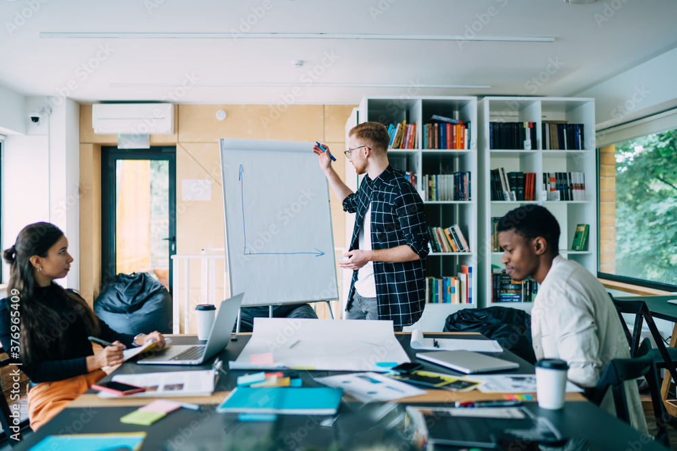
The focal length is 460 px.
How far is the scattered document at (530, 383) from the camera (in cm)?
118.8
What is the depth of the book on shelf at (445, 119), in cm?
409.0
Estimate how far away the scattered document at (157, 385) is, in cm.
119.6
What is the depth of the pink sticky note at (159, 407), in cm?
104.5
